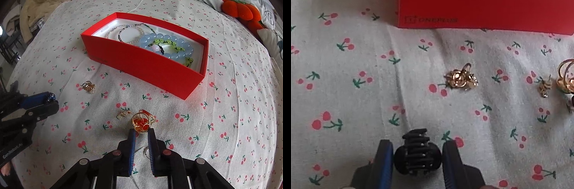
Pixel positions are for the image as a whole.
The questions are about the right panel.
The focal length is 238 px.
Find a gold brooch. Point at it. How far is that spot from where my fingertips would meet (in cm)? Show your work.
Where the fingertips would meet: pixel (415, 150), depth ≈ 13.1 cm
Gold brooch: pixel (460, 79), depth ≈ 16.2 cm
Forward = object depth − fingertip depth = 16.2 − 13.1 = 3.1 cm
Right of the fingertips ≈ 3.1 cm
Down from the fingertips ≈ -4.1 cm
Straight-line distance = √(forward² + right² + down²) = √(3.1² + 3.1² + (-4.1)²) = 6.0 cm
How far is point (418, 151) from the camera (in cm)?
11.2
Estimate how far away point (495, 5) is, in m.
0.164
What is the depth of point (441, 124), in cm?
14.3
